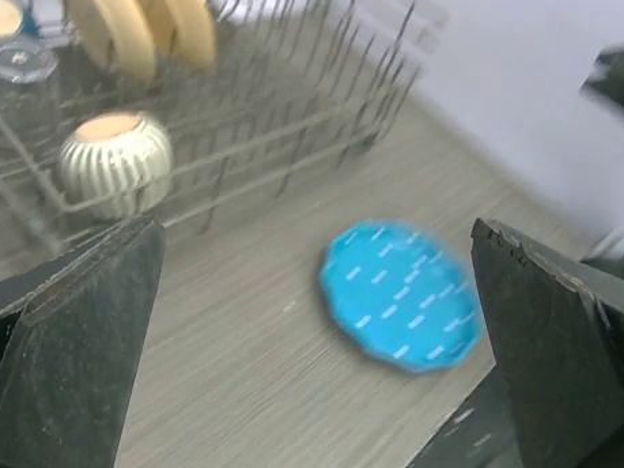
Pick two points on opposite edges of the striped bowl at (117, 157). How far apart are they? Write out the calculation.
True span: about 9.7 cm
Edges: (59, 165), (171, 165)
Span in the image = 171 - 59 = 112 px
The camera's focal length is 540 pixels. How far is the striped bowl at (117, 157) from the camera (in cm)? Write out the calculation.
Distance from the camera = focal length * true span / span in the image = 540 * 9.7 / 112 = 46.8 cm
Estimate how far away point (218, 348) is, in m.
0.509
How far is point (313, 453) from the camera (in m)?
0.468
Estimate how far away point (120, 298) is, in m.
0.118
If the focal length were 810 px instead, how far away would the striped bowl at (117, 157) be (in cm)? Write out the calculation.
Distance from the camera = focal length * true span / span in the image = 810 * 9.7 / 112 = 70.2 cm
